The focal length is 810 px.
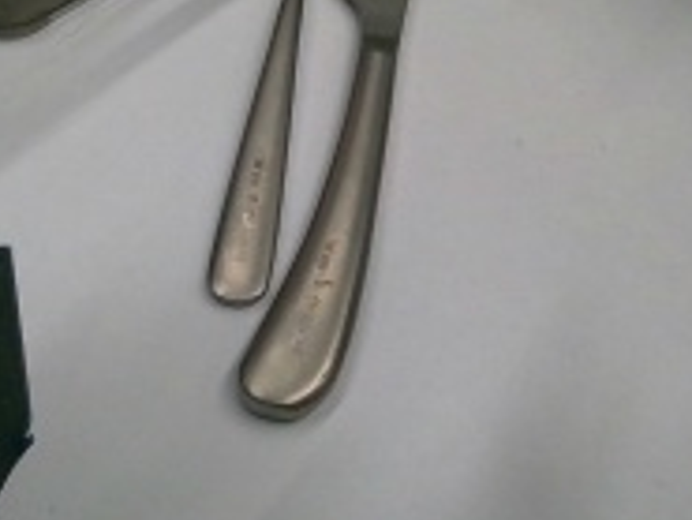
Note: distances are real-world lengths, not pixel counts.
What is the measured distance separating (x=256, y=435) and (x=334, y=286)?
0.036 meters

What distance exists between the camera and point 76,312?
164mm

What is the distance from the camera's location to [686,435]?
16.1cm

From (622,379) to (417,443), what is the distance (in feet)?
0.151

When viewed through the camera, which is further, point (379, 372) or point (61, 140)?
point (61, 140)

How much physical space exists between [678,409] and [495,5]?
0.136 meters

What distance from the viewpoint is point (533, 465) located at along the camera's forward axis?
154 millimetres

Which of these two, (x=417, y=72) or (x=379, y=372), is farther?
(x=417, y=72)

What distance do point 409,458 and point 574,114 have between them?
11.2cm

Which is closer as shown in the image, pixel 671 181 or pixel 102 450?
pixel 102 450

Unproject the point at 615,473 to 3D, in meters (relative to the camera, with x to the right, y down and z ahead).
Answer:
(0.051, 0.040, 0.155)

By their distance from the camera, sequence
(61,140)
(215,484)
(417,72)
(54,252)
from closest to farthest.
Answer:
(215,484) < (54,252) < (61,140) < (417,72)

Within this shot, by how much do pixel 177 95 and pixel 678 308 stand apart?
5.15 inches

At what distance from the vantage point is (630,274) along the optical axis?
0.185m

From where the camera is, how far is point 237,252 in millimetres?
175

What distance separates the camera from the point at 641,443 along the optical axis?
159mm

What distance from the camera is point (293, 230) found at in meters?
0.183

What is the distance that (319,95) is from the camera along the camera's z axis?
0.695ft

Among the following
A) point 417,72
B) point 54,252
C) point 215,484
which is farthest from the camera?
point 417,72

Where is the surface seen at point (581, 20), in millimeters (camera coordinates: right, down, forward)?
(72, -73, 245)

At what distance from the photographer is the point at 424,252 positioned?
0.183m

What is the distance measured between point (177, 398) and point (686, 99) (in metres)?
0.162

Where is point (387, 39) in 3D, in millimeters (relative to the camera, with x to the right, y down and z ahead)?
(11, -61, 223)
